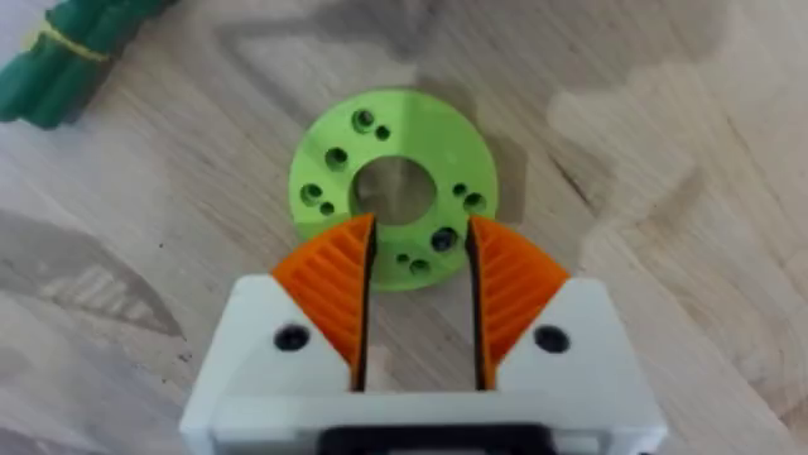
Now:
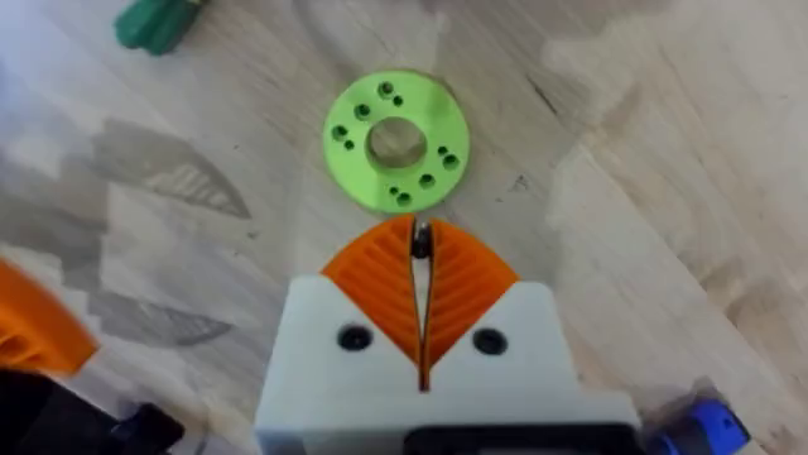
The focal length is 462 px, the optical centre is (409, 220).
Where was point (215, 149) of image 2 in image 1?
[133, 248]
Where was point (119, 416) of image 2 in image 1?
out of view
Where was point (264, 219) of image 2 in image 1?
[200, 336]
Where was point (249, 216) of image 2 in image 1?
[180, 334]
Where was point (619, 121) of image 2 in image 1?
[673, 214]
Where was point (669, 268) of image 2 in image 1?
[739, 399]
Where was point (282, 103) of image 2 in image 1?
[222, 189]
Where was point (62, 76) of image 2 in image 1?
out of view
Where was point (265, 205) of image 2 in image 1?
[202, 319]
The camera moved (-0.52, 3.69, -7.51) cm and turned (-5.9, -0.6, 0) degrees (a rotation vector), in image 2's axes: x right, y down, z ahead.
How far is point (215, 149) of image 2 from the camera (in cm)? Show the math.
In image 1: (133, 248)
Lens distortion: small
With the camera's turn undone = (133, 248) rotated by (5.9, 0.6, 0) degrees = (140, 200)
Parallax in x = 140 - 215 = -75 px
Pixels from centre = 140 - 409 = -269 px
Depth = (focal length * move right - pixels from centre * move ahead) / parallax = (462 * (-0.52) - (-269) * (-7.51)) / (-75) = (-240.24 - 2020.19) / (-75) = -2260.43 / (-75) = 30.1 cm
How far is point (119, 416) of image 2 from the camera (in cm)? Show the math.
In image 1: out of view, so can't triangulate
Estimated depth: about 41.0 cm
